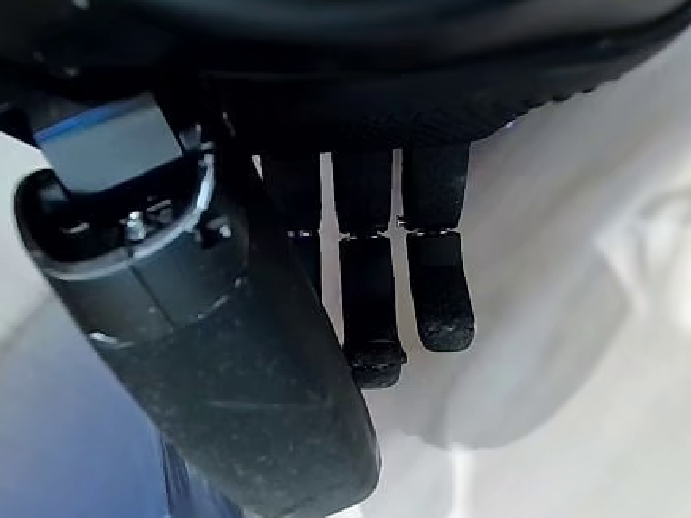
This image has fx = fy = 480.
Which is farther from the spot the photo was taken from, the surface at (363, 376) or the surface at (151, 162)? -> surface at (363, 376)
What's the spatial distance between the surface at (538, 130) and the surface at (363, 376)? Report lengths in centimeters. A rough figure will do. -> 11
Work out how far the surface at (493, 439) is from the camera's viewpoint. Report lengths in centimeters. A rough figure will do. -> 13
